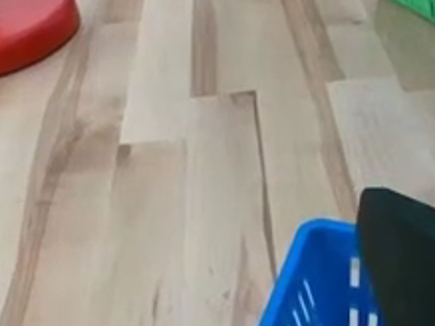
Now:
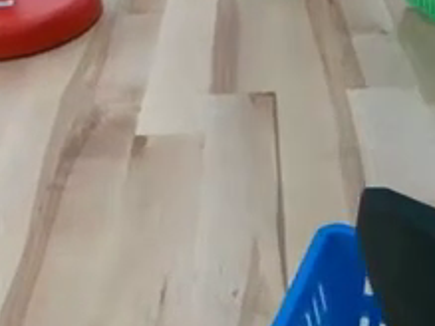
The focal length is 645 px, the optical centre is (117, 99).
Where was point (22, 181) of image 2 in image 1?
[10, 200]
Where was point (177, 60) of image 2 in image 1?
[157, 66]
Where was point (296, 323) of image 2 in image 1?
[284, 319]
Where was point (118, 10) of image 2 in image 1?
[95, 21]
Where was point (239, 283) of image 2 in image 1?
[230, 284]
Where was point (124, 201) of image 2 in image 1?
[111, 212]
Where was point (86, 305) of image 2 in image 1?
[79, 319]
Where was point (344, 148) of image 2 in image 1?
[326, 141]
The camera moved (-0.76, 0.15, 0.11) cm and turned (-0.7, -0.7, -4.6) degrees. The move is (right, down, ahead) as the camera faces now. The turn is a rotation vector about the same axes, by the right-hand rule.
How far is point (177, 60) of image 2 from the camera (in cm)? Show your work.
In image 1: (157, 66)
Lens distortion: small
Without the rotation = (157, 66) rotated by (0.7, 0.7, 4.6) degrees = (168, 62)
Disparity in x = 168 - 177 = -9 px, too small to triangulate
Depth by eye ≈ 47.3 cm
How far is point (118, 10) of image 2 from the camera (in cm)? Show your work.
In image 1: (95, 21)
Lens distortion: small
Without the rotation = (95, 21) rotated by (0.7, 0.7, 4.6) degrees = (109, 12)
Disparity in x = 109 - 118 = -9 px, too small to triangulate
Depth by eye ≈ 56.1 cm
